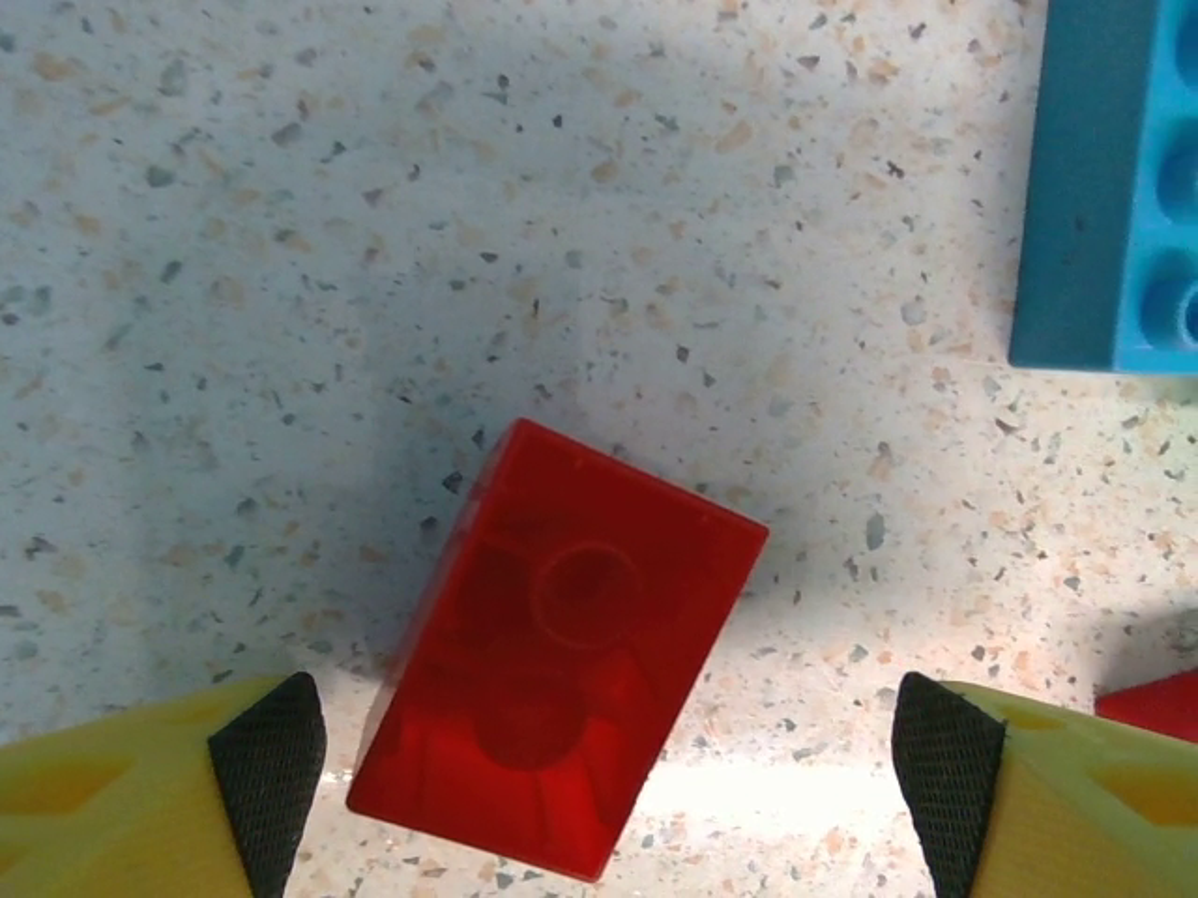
Could you tell me whether the translucent red lego would fit into a gap 22 mm wide? (yes/no)

no

What's the camera depth reading for the blue brick? Roughly is fine. Reply in plain English.

The depth at the blue brick is 93 mm.

What is the maximum extent of the translucent red lego? Roughly is fine. Reply in plain English.

The estimate for the length of the translucent red lego is 48 mm.

